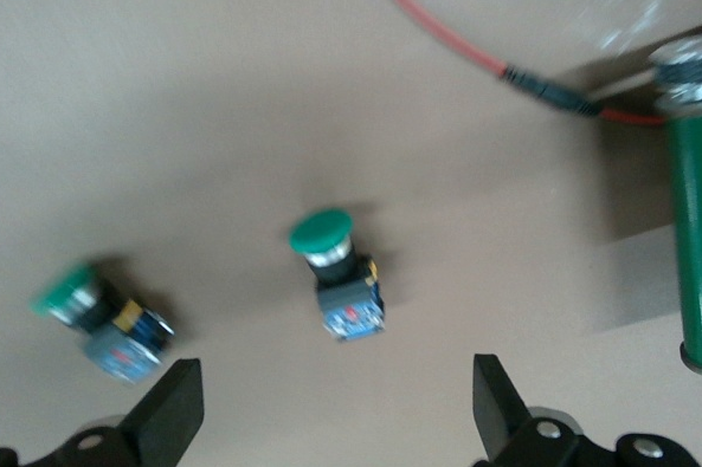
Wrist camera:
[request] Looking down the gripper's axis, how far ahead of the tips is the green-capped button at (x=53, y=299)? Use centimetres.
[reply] About 10.5 centimetres, forward only.
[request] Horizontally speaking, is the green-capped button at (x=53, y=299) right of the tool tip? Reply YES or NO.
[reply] NO
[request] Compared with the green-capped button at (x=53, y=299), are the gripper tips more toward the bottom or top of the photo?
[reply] The gripper tips are nearer the bottom of the photo than the green-capped button at (x=53, y=299).
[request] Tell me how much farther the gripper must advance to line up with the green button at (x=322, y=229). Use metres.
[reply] 0.103 metres from the fingertips.
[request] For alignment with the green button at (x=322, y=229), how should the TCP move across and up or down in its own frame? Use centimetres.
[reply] It's 1.7 centimetres left and 3.2 centimetres up.
